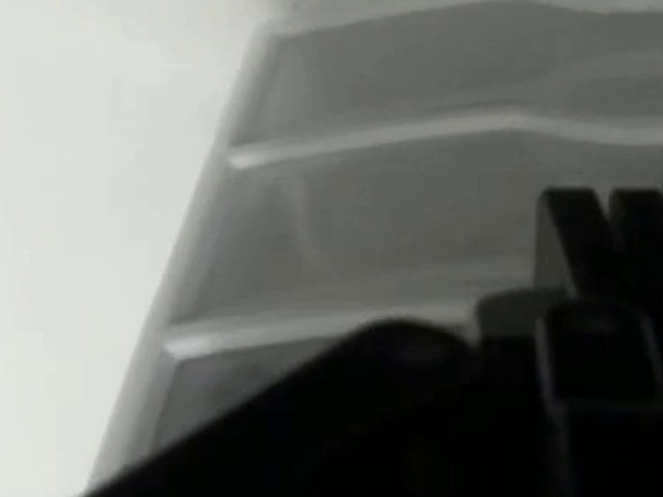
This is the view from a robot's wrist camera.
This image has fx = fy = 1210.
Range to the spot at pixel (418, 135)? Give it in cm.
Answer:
around 22.8 centimetres
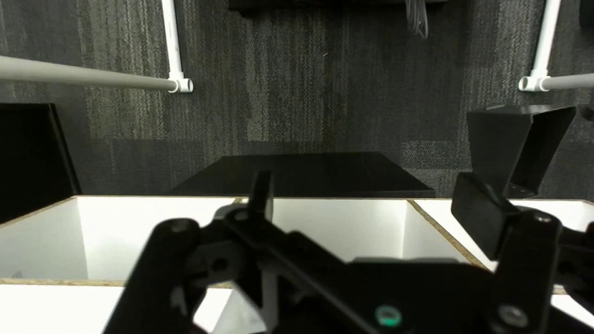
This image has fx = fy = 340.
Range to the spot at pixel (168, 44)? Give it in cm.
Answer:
around 107.1 centimetres
